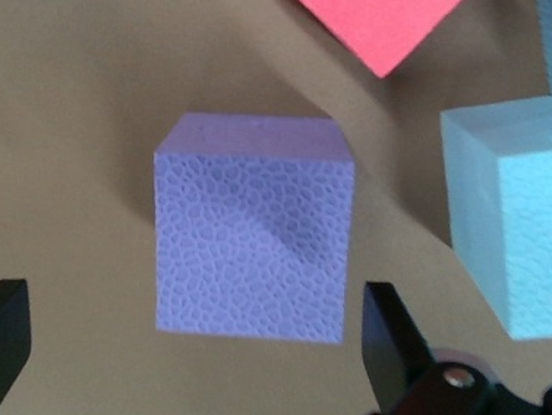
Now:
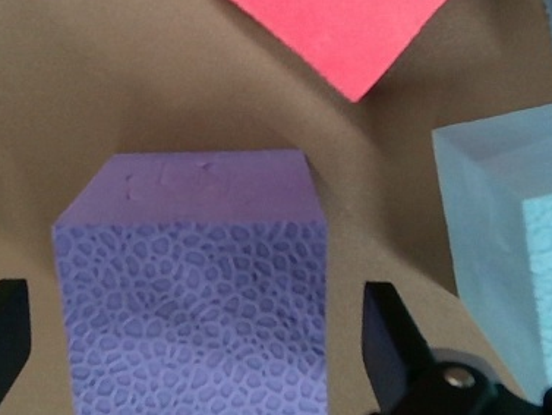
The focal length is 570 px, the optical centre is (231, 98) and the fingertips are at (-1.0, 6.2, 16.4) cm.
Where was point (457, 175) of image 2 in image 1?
[456, 145]
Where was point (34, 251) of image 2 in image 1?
[116, 185]
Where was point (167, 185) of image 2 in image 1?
[232, 134]
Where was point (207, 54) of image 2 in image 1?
[266, 39]
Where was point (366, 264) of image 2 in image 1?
[379, 216]
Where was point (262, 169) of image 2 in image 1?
[305, 130]
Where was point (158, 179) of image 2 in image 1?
[225, 130]
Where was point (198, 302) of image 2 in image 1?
[255, 216]
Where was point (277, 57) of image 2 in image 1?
[321, 45]
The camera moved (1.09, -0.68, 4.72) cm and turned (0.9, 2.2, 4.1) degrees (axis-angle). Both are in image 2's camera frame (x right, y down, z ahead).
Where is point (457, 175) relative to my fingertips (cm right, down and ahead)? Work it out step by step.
Match in image 1: (456, 145)
Lens distortion: small
With the camera's turn undone = (456, 145) rotated by (-0.9, -2.2, -4.1) degrees = (434, 138)
Shift in y = 138 − 175 = -37 px
Pixels from centre = 138 − 98 = 40 px
Depth = (focal length × move down − pixels from centre × move ahead) / shift = (570 × (-0.68) − 40 × 4.72) / (-37) = (-387.6 − 188.8) / (-37) = -576.4 / (-37) = 15.6 cm
Right of the camera = (x − centre x) × depth / focal length = (457 − 231) × 15.6 / 570 = 6.2 cm
Down from the camera = (y − centre y) × depth / focal length = (175 − 98) × 15.6 / 570 = 2.1 cm
Offset = (right, down, depth) − fingertips = (6.2, 2.1, 15.6) − (-1.0, 6.2, 16.4) = (7.2, -4.1, -0.8) cm
Between the fingers? no
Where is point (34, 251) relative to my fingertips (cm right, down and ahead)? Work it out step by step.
Match in image 1: (116, 185)
Lens distortion: small
With the camera's turn undone = (116, 185) rotated by (-0.9, -2.2, -4.1) degrees = (100, 204)
Shift in x = 100 − 34 = 66 px
Pixels from centre = 100 − 231 = -131 px
Depth = (focal length × move right − pixels from centre × move ahead) / shift = (570 × 1.09 − (-131) × 4.72) / 66 = (621.3 − (-618.32)) / 66 = 1239.62 / 66 = 18.8 cm
Right of the camera = (x − centre x) × depth / focal length = (34 − 231) × 18.8 / 570 = -6.5 cm
Down from the camera = (y − centre y) × depth / focal length = (251 − 98) × 18.8 / 570 = 5.0 cm
Offset = (right, down, depth) − fingertips = (-6.5, 5.0, 18.8) − (-1.0, 6.2, 16.4) = (-5.5, -1.2, 2.4) cm
Between the fingers? no
